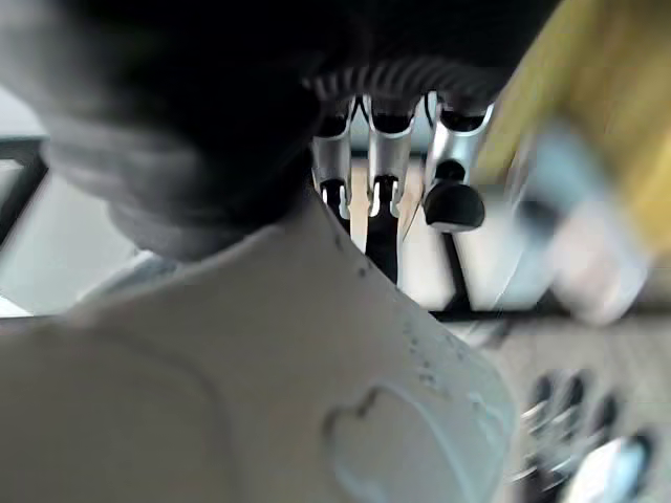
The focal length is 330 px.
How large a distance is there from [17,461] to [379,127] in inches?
5.16

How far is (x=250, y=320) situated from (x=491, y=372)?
3.32 inches

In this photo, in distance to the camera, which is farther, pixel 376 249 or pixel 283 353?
pixel 376 249

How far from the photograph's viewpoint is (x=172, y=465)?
4.5 cm

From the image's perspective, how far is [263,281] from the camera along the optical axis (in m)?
0.067

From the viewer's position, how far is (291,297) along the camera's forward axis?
0.068 metres

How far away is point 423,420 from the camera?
0.242 ft

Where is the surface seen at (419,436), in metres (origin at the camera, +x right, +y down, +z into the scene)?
(0.021, 0.037, 0.071)

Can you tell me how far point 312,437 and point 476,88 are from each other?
2.76 inches

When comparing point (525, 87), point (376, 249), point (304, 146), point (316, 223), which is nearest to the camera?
point (304, 146)

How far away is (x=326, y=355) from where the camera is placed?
0.067 meters

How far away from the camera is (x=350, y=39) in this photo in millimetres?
47

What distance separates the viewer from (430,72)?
57mm

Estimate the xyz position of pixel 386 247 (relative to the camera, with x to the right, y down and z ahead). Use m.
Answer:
(0.035, -0.010, 0.174)

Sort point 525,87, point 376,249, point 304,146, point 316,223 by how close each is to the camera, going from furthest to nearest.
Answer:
point 525,87 → point 376,249 → point 316,223 → point 304,146

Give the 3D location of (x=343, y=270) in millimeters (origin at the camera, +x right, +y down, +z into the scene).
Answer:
(5, 1, 79)

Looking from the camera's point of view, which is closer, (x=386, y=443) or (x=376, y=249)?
(x=386, y=443)

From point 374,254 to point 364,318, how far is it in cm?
10.1

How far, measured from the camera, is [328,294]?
7.4 centimetres

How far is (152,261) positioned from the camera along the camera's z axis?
6.3 cm

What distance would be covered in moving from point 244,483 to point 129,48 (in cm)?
5.9

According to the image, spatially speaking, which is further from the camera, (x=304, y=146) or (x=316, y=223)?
(x=316, y=223)
